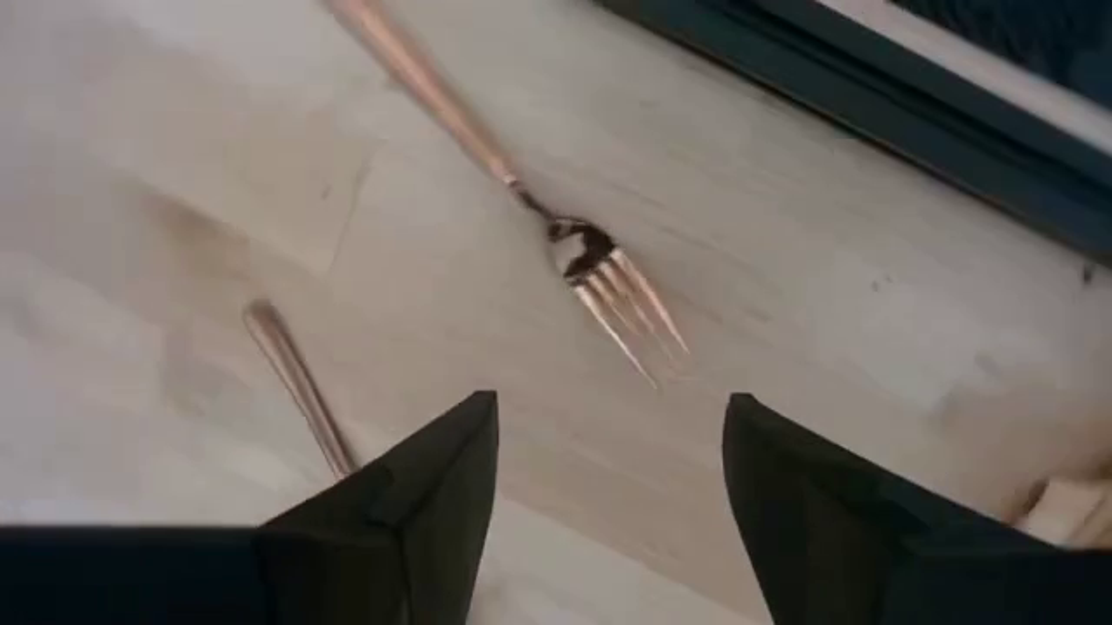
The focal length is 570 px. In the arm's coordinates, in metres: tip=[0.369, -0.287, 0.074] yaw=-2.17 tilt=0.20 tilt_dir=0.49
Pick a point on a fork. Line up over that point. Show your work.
Fork: pixel (608, 283)
Spot straight below the gripper: (632, 311)
Gap right in the image ~ -0.008 m
Gap up in the image ~ 0.009 m
Image right, in the arm's axes = (cos(yaw), sin(yaw)) = (cos(-2.17), sin(-2.17)) = (-0.564, -0.826)
Image up, in the arm's axes = (-sin(yaw), cos(yaw)) = (0.826, -0.564)
Move = gap right * image right + gap up * image up = -0.008 * (-0.564, -0.826) + 0.009 * (0.826, -0.564) = (0.012, 0.002) m
Goal = tip + move = (0.369, -0.287) + (0.012, 0.002) = (0.381, -0.285) m
Distance to move = sqrt(0.012**2 + 0.002**2) = 0.012 m
Already lined up (within 0.02 m)? 0.012 < 0.02, so yes
